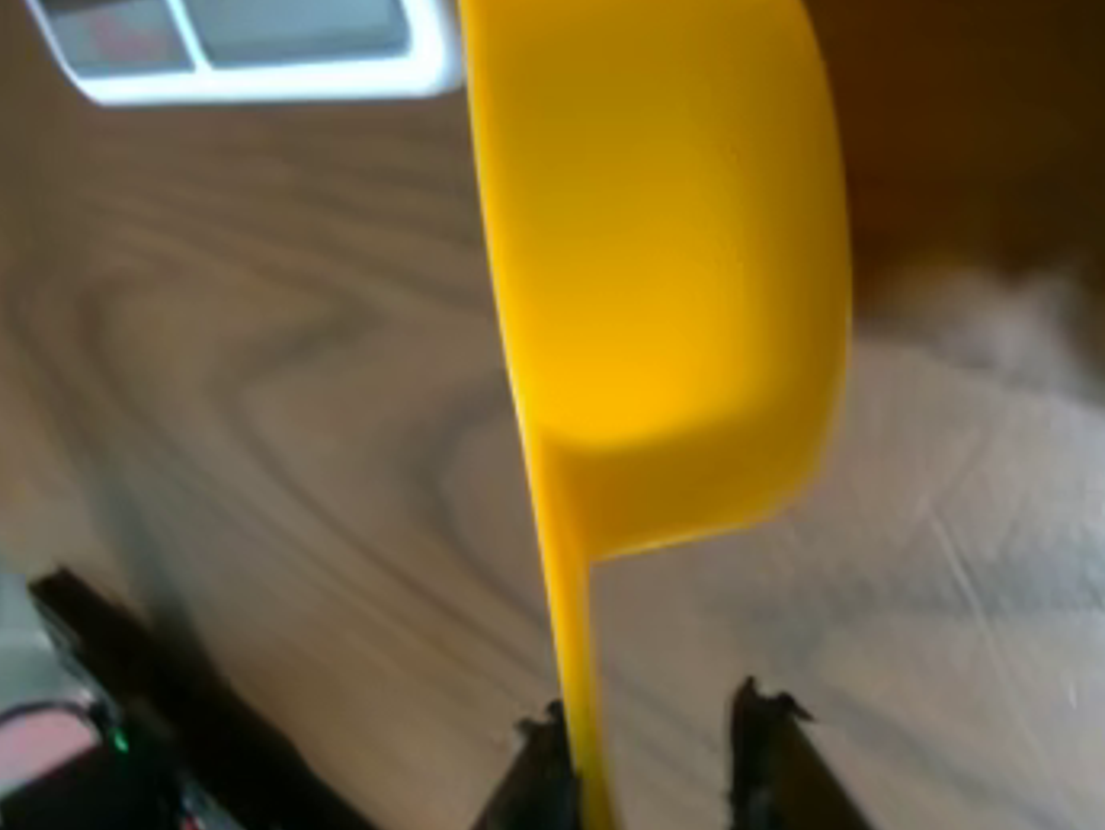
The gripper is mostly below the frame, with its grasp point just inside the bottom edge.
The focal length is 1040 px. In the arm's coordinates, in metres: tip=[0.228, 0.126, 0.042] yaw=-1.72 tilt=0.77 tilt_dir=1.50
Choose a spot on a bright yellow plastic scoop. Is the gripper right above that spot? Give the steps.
Bright yellow plastic scoop: pixel (651, 100)
Where the gripper would land: (955, 548)
Error right in the image ≈ -0.015 m
Error up in the image ≈ 0.058 m
Image right, in the arm's axes = (cos(yaw), sin(yaw)) = (cos(-1.72), sin(-1.72)) = (-0.149, -0.989)
Image up, in the arm's axes = (-sin(yaw), cos(yaw)) = (0.989, -0.149)
Move = error right * image right + error up * image up = -0.015 * (-0.149, -0.989) + 0.058 * (0.989, -0.149) = (0.060, 0.006) m
Target = tip + move = (0.228, 0.126) + (0.060, 0.006) = (0.288, 0.132) m
Distance to move = sqrt(0.060^2 + 0.006^2) = 0.060 m
Lined up (within 0.02 m)? 0.060 >= 0.02, so no
